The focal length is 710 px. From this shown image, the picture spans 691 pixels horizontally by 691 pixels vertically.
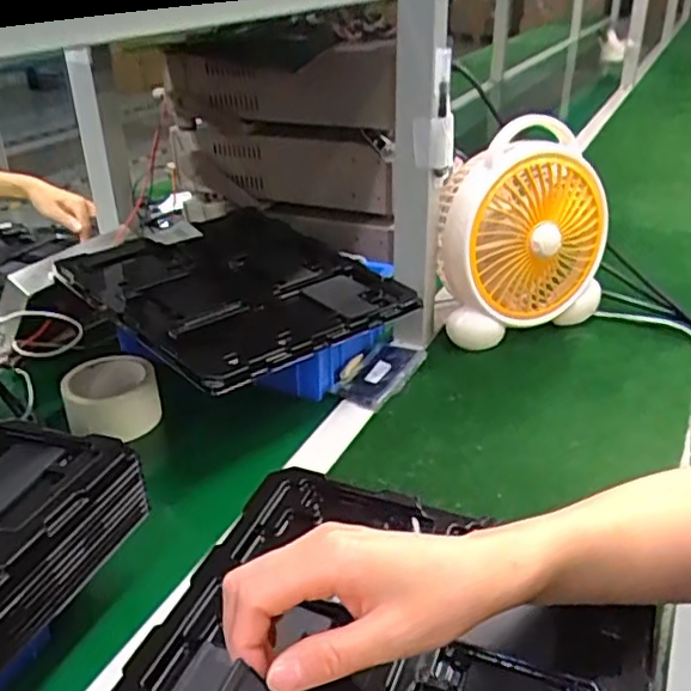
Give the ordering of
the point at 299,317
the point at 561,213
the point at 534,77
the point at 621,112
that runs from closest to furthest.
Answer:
the point at 299,317
the point at 561,213
the point at 621,112
the point at 534,77

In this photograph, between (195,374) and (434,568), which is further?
(195,374)

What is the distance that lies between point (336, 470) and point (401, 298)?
0.210m

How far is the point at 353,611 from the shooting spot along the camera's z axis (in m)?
0.320

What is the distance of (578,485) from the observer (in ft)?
2.109

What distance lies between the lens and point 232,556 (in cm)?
48.0

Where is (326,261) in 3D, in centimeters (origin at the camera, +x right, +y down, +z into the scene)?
(-2.2, -9.9, 83.5)

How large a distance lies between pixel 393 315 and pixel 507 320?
0.173 m

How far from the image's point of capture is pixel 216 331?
714 mm

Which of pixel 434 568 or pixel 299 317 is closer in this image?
pixel 434 568

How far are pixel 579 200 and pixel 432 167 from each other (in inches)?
7.85

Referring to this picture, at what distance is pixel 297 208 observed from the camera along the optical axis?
3.292 feet

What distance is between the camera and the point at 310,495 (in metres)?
0.537

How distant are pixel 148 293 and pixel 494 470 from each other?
1.348 feet

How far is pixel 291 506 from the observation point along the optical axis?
1.727 ft

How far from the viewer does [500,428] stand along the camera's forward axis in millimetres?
720

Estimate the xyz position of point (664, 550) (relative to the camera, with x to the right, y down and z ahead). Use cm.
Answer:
(18.6, 12.0, 41.7)

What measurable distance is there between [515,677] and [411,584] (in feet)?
0.446

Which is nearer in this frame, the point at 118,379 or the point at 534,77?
the point at 118,379

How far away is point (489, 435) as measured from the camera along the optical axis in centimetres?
71.0

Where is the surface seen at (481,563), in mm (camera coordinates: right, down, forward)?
(65, 105, 344)

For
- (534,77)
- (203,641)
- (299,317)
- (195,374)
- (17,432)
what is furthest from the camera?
(534,77)

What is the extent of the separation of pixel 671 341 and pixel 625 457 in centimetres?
24.7
